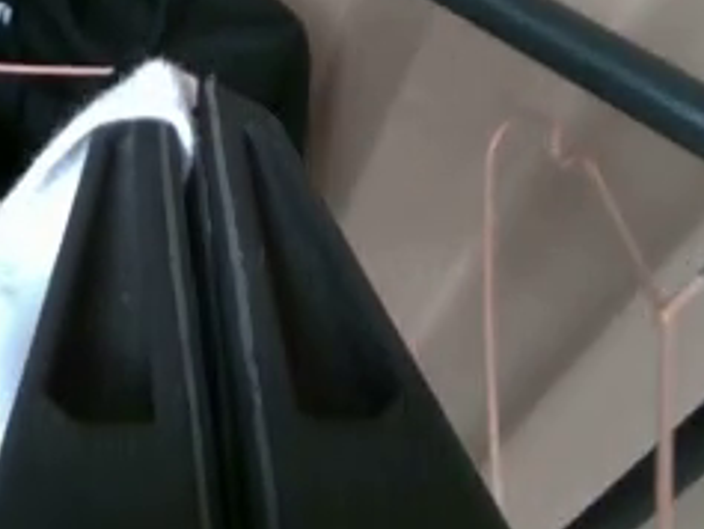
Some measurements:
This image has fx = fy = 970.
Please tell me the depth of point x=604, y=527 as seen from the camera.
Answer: approx. 49.8 centimetres
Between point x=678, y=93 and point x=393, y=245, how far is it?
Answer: approx. 47.3 centimetres
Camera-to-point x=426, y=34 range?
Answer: approx. 68.2 centimetres
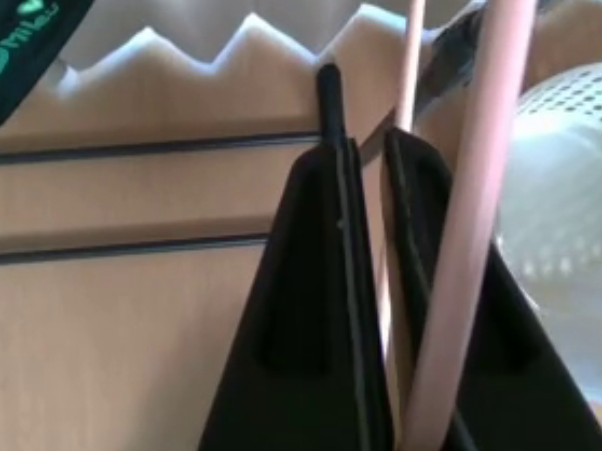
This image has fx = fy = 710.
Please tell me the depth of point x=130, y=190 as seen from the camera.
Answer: approx. 118.1 centimetres
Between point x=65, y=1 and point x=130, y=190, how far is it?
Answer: approx. 65.5 centimetres
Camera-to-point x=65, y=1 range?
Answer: approx. 54.4 centimetres
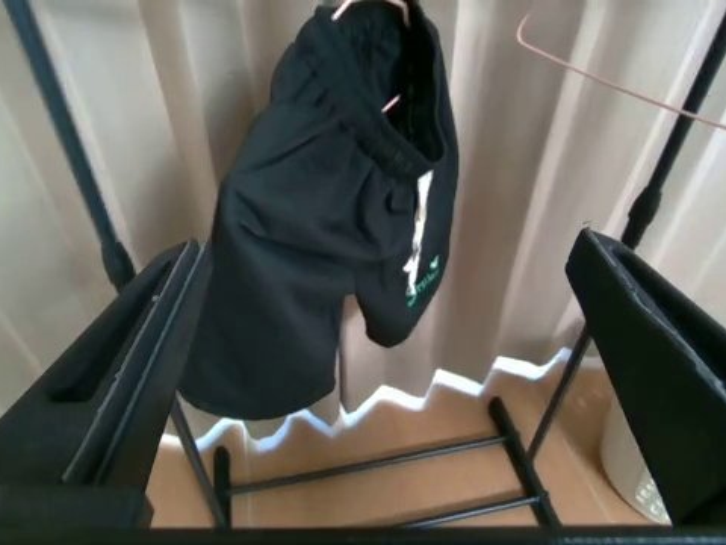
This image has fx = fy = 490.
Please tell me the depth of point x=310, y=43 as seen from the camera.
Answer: approx. 42.1 centimetres
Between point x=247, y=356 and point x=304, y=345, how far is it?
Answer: approx. 6.7 centimetres
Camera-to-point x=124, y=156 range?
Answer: approx. 74.8 centimetres
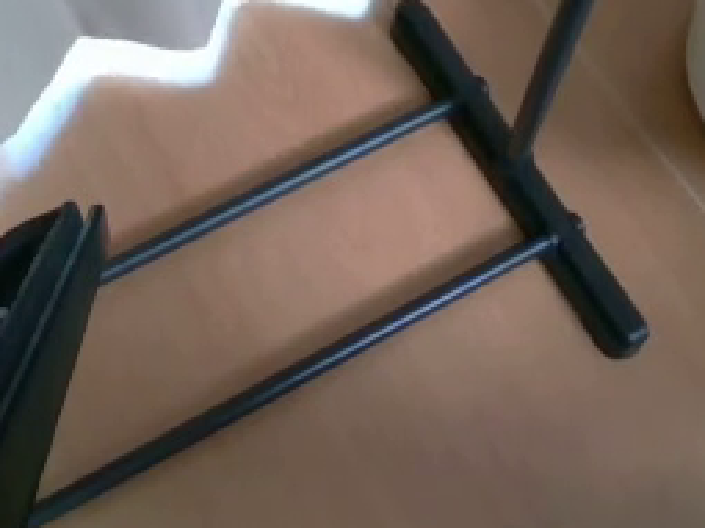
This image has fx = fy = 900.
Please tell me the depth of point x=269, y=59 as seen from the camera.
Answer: approx. 91.3 centimetres
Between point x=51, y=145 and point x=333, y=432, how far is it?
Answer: approx. 38.7 centimetres
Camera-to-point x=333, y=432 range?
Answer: approx. 77.2 centimetres
